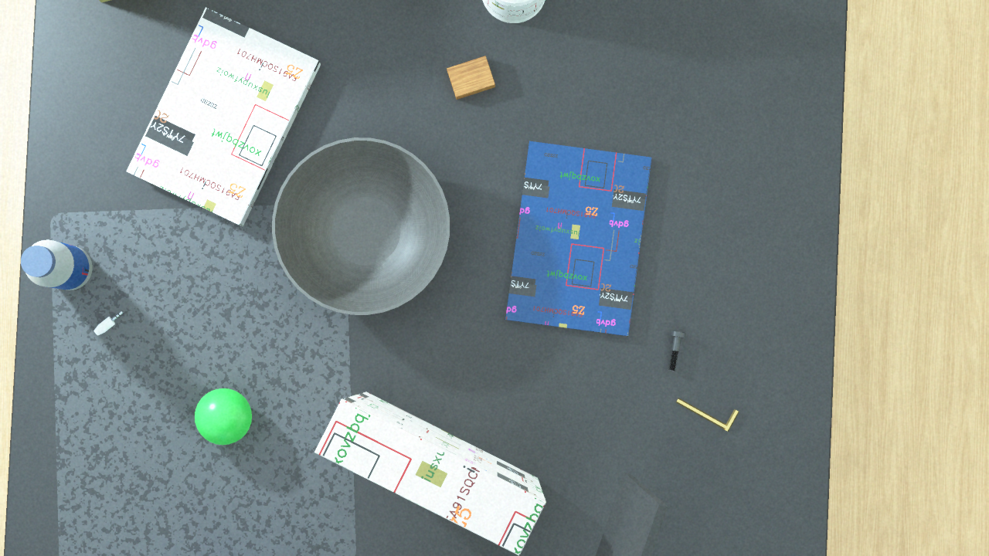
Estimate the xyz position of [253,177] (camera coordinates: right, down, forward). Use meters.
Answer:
(-0.244, -0.101, 1.837)

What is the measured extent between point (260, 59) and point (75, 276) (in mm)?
286

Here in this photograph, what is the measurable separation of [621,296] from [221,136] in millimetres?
437

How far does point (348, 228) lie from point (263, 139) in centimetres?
12.4

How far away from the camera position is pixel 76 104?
1.87m

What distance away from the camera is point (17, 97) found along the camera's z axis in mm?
2471

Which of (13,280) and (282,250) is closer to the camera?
(282,250)

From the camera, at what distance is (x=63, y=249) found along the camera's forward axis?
69.31 inches

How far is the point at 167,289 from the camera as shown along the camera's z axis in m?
1.86

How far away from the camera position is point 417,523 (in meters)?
1.85

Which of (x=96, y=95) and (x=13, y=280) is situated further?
(x=13, y=280)

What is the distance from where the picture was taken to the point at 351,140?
178.8 centimetres

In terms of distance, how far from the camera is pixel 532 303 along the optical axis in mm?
1846

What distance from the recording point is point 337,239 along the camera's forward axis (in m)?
1.86

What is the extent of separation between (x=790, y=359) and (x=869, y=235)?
0.66m

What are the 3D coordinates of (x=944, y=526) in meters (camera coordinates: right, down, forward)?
(0.607, 0.335, 2.447)
